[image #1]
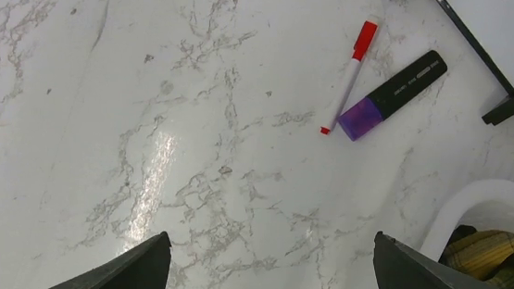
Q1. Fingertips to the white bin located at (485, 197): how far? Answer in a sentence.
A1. The white bin located at (485, 197) lies roughly 6.4 inches from the fingertips.

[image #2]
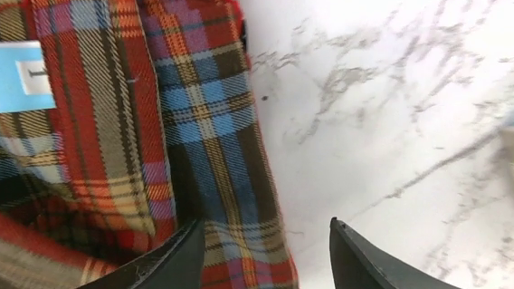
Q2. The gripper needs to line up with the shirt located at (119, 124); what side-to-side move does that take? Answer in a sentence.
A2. Compared with the fingertips, the shirt located at (119, 124) sits off to the side by 1.8 inches left.

